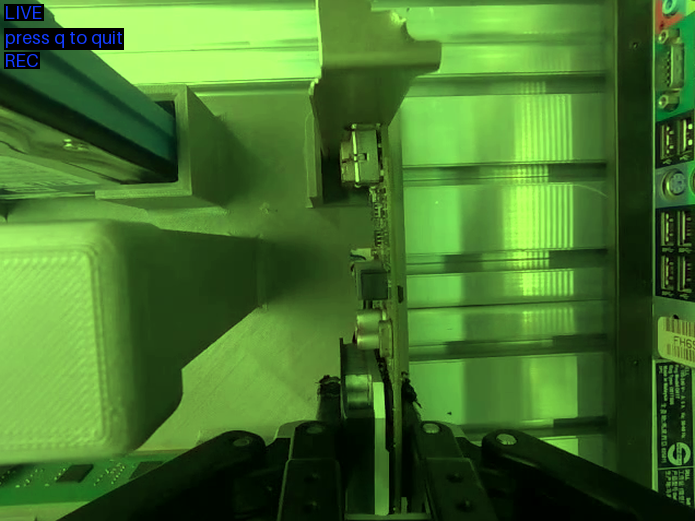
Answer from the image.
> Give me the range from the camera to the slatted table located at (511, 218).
19.7 centimetres.
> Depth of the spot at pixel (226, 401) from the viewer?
19.2 centimetres.
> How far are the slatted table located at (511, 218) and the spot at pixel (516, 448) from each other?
12.3 centimetres.
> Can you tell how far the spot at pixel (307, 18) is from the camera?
19.1 centimetres.
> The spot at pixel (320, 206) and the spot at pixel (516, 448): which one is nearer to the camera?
The spot at pixel (516, 448).
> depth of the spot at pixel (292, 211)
19.0 centimetres.
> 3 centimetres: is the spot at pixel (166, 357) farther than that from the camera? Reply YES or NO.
YES.
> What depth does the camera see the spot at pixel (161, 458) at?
18.5 centimetres.
